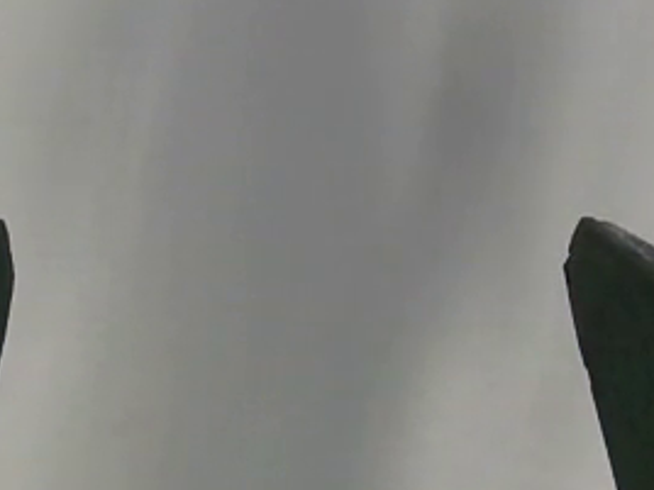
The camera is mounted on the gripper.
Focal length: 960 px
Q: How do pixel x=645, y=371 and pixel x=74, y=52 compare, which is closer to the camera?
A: pixel x=645, y=371
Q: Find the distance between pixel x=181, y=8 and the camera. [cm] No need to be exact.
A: 29
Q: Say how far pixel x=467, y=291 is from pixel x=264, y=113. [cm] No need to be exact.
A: 8
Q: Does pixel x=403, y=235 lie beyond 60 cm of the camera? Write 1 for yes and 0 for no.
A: 0
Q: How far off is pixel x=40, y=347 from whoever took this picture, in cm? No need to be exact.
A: 30
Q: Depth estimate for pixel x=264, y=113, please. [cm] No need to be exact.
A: 29
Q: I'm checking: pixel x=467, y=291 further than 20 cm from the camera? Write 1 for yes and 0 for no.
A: 1
